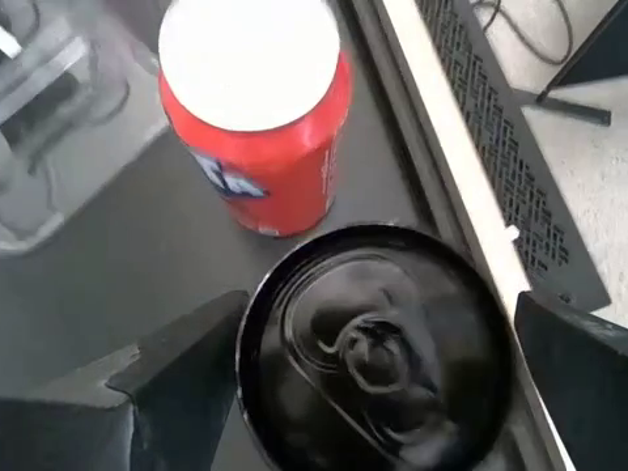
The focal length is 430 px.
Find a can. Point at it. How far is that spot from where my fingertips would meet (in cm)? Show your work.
Where the fingertips would meet: pixel (384, 310), depth ~ 10.9 cm
Can: pixel (253, 58), depth ~ 12.6 cm
Forward = object depth - fingertip depth = 12.6 - 10.9 = 1.7 cm
Right of the fingertips ~ -3.7 cm
Down from the fingertips ~ -7.2 cm
Total distance = sqrt(forward**2 + right**2 + down**2) = sqrt(1.7**2 + (-3.7)**2 + (-7.2)**2) = 8.3 cm
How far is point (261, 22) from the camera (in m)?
0.128
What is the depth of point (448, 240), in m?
0.239
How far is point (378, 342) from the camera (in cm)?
9.6
